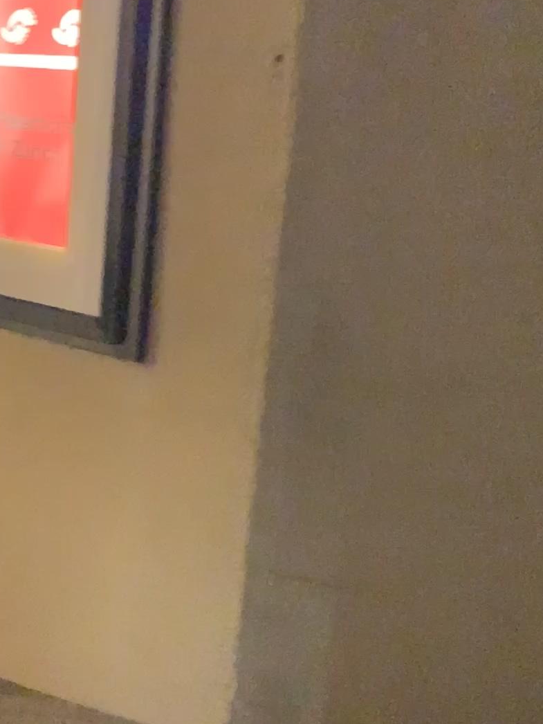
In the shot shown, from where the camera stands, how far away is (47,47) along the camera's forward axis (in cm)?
172

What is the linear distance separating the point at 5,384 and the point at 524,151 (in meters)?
0.86

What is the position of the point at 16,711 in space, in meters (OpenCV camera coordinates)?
(-0.42, 0.58, 1.79)

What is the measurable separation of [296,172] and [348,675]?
656mm

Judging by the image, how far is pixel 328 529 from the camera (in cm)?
140

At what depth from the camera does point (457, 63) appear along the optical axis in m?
1.33

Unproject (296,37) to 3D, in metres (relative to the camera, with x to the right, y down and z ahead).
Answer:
(0.03, -0.38, 1.32)

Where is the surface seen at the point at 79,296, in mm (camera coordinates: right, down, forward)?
(-272, -92, 1552)

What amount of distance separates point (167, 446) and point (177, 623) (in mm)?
250

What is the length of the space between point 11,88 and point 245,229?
61cm

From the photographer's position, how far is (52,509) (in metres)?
1.67

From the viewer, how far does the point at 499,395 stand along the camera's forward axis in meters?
1.47

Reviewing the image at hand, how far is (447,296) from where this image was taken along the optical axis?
1.39 metres

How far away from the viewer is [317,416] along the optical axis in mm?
1378

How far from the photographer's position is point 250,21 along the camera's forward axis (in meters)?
1.36

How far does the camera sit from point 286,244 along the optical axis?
135cm
